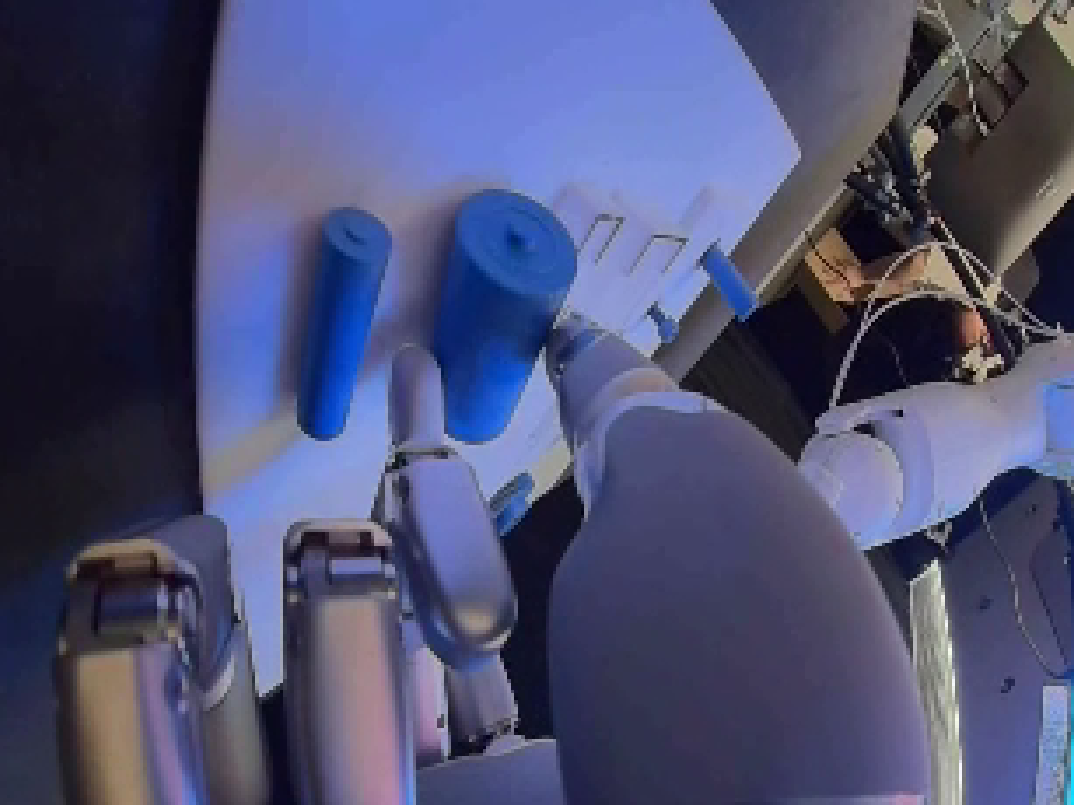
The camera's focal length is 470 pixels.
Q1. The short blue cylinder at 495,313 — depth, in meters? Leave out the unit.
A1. 0.107

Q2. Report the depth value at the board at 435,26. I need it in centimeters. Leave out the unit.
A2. 7.2

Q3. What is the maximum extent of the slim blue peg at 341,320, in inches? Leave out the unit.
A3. 1.9

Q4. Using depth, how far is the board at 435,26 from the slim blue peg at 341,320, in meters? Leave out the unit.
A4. 0.051

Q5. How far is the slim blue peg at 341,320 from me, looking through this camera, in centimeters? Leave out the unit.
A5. 9.2

